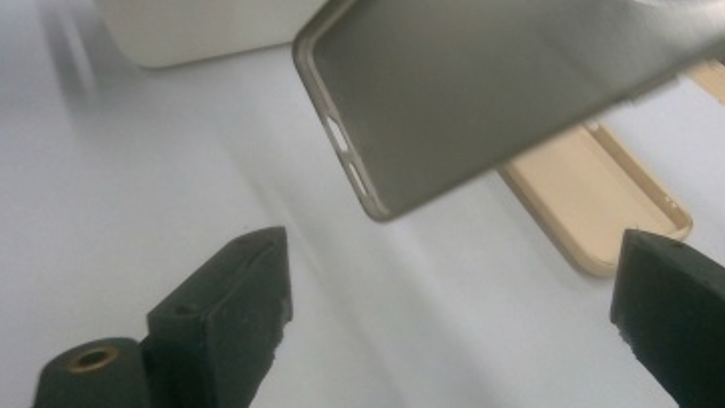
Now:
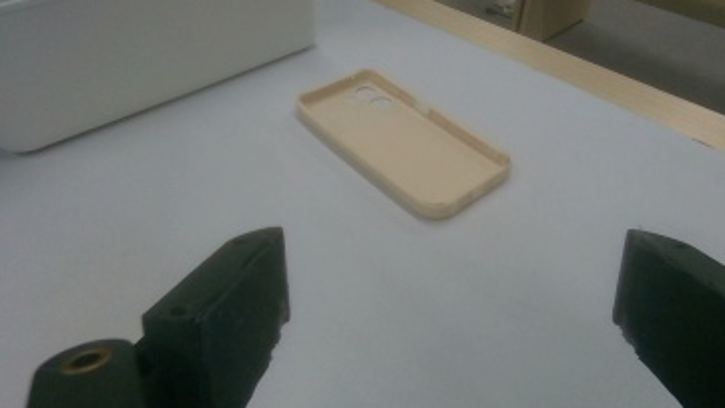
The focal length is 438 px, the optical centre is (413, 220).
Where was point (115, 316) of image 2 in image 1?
hidden
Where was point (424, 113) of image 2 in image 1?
[591, 129]
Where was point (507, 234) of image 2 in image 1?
hidden
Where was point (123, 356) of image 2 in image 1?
on the gripper
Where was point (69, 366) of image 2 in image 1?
on the gripper
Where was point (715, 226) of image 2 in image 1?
out of view
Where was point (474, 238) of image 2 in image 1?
hidden
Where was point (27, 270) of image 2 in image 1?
[141, 219]
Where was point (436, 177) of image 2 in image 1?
[599, 219]
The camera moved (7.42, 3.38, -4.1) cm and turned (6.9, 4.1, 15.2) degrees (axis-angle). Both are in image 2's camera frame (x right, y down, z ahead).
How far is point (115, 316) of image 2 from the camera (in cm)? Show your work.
In image 1: hidden, so can't triangulate
Depth ≈ 22.4 cm
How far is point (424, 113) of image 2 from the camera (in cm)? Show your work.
In image 1: (591, 129)
Lens distortion: small
With the camera's turn undone = (591, 129) rotated by (-6.9, -4.1, -15.2) degrees = (531, 147)
Disparity in x = 531 − 424 = 107 px
Pixels from centre = 531 − 413 = 118 px
Depth = (focal length × move right − pixels from centre × move ahead) / disparity = (438 × 7.42 − 118 × (-4.1)) / 107 = (3249.96 − (-483.8)) / 107 = 3733.76 / 107 = 34.9 cm
